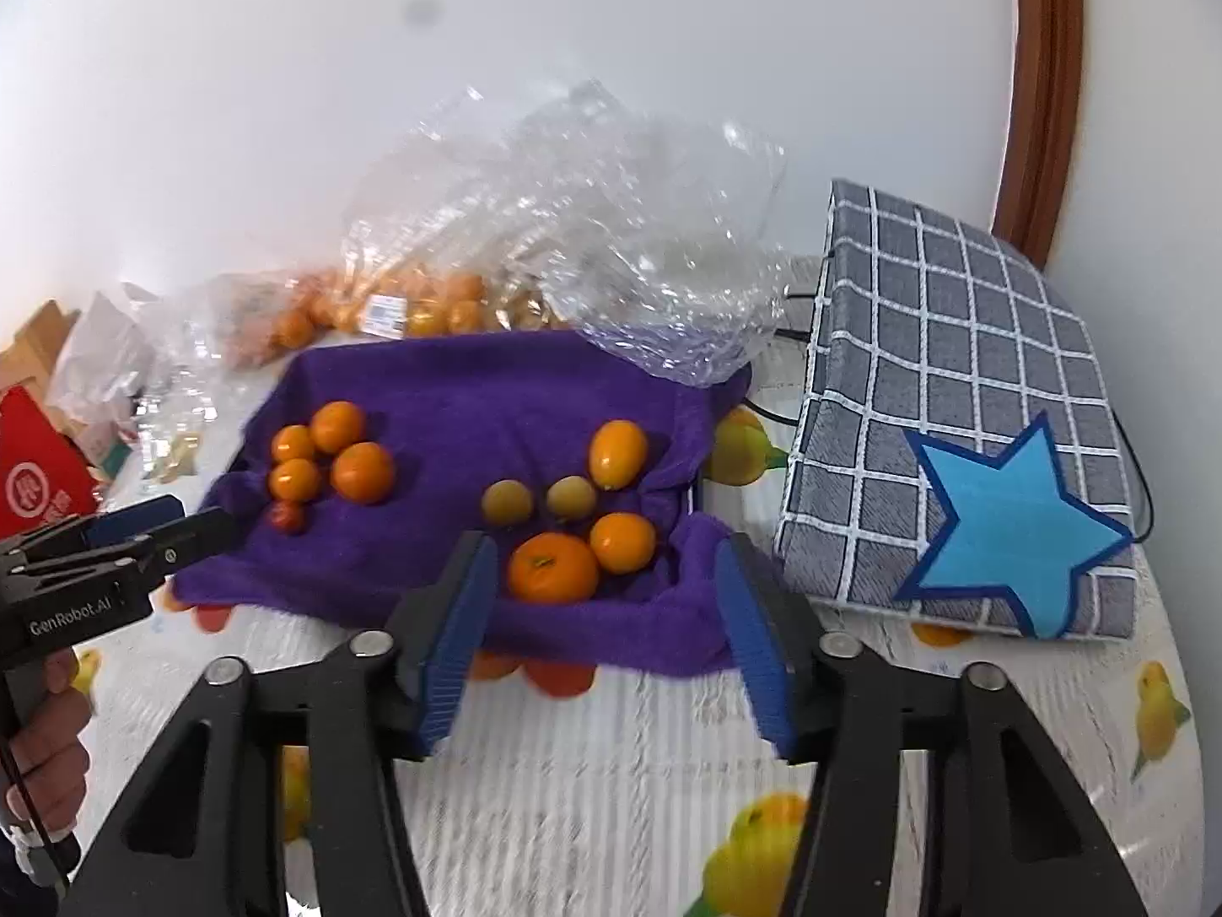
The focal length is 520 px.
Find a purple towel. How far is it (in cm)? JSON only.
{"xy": [466, 413], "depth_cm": 35.9}
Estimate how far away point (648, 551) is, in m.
0.248
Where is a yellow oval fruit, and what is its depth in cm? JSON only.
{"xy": [616, 460], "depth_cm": 28.7}
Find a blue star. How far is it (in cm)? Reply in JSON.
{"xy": [1014, 536], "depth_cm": 21.2}
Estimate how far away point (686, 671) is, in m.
0.217
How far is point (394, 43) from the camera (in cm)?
36.3
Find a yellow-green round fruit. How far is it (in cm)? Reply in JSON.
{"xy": [508, 501], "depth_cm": 27.9}
